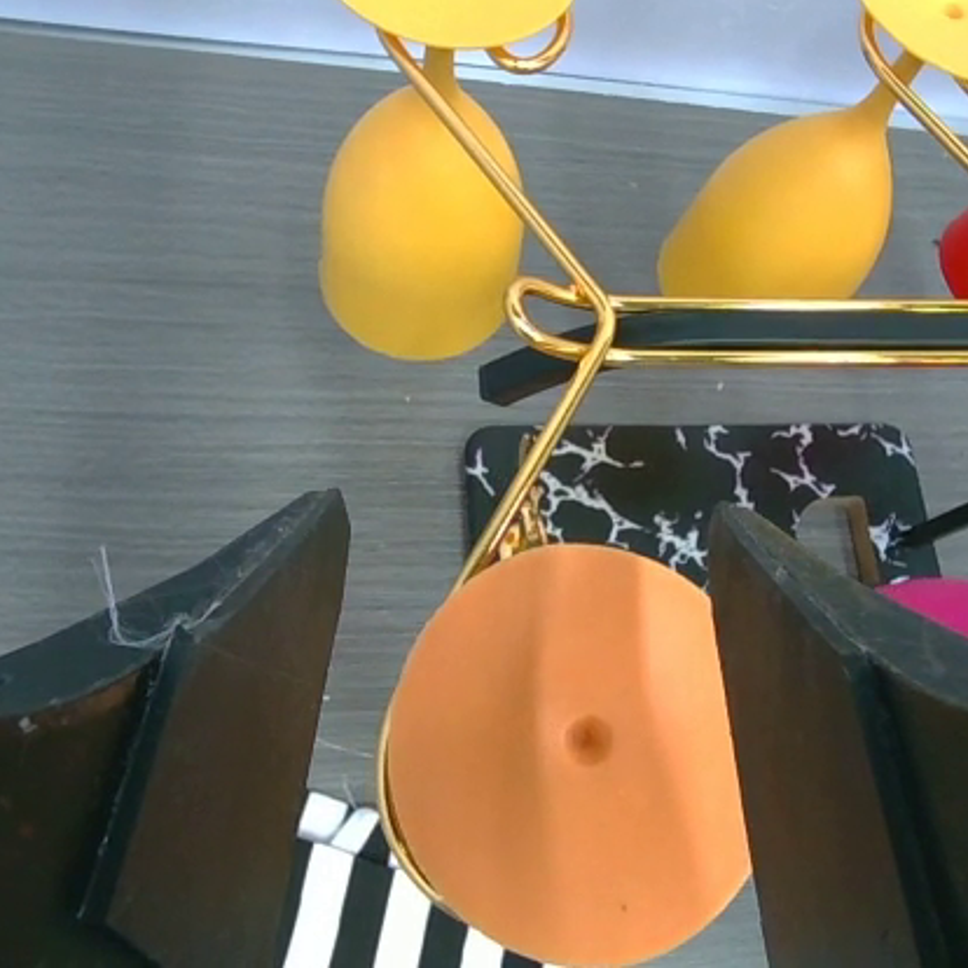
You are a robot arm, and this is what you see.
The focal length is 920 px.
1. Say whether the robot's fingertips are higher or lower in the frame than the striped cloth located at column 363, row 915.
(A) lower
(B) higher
(B) higher
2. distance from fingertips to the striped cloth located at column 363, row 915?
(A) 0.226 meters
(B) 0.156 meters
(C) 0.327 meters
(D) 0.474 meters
(C) 0.327 meters
